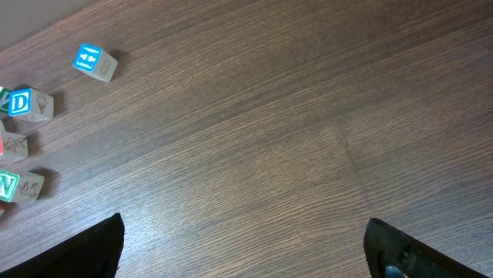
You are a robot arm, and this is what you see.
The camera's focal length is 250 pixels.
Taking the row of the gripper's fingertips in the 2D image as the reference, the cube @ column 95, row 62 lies above it.
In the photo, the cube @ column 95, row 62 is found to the left of the gripper.
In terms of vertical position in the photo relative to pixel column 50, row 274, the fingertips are further up.
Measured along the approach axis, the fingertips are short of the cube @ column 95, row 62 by 223 millimetres.
